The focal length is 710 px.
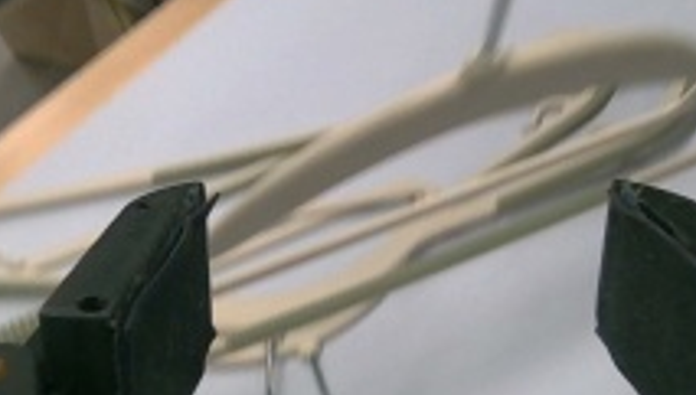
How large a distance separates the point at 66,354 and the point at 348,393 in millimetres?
209

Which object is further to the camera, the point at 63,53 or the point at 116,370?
the point at 63,53

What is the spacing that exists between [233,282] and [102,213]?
0.107 meters

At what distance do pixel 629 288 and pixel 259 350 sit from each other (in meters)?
0.216

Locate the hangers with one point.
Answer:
[553,70]

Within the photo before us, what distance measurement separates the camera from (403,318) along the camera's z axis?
0.946 ft

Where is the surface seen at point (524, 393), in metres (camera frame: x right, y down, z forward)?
(0.062, 0.070, 0.253)

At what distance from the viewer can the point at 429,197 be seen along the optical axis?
0.331m

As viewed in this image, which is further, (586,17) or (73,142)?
(73,142)

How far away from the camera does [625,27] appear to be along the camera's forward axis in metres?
0.393

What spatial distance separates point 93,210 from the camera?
1.279ft

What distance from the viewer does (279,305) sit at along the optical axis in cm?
30.4

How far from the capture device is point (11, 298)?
1.160ft

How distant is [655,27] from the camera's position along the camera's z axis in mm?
387

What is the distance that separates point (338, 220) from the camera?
1.111ft

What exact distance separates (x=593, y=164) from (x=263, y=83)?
0.700 ft

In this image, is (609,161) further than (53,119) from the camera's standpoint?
No

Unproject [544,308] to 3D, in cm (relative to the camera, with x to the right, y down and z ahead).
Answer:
(7.6, 4.3, 27.6)
